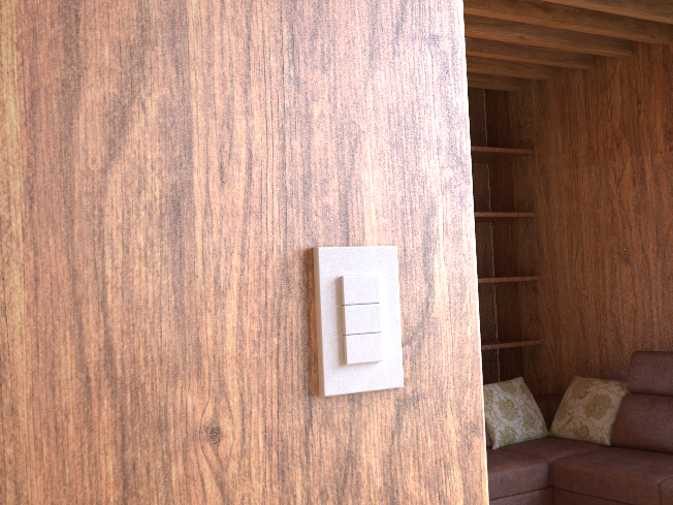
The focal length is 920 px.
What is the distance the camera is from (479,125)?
5.77m

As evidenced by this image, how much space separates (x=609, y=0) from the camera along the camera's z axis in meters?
3.87

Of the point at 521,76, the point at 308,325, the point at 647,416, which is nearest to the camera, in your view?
the point at 308,325

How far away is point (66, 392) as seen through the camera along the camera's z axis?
67 centimetres

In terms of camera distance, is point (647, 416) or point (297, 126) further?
point (647, 416)

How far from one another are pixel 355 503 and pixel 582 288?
14.8 feet

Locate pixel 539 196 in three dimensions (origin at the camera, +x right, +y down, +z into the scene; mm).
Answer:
(1205, -331, 5380)

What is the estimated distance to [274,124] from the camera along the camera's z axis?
30.0 inches

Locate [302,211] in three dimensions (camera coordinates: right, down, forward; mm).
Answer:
(-28, -35, 773)

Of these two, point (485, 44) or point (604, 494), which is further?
point (485, 44)

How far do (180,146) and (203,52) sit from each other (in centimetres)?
8

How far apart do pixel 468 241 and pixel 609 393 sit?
396cm

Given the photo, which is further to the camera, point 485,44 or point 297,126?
point 485,44

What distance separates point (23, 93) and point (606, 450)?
13.3 ft

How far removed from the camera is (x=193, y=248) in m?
0.72

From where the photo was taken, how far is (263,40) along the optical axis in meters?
0.76

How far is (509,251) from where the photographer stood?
5622mm

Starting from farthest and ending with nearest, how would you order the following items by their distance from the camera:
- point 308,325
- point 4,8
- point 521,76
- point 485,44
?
point 521,76
point 485,44
point 308,325
point 4,8

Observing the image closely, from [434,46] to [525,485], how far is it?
3596 mm

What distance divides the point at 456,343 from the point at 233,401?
0.74 feet

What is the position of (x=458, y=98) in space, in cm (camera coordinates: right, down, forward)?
(12, -15, 86)

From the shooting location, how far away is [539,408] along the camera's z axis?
15.8 ft

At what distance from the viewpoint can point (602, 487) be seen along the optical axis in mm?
3938
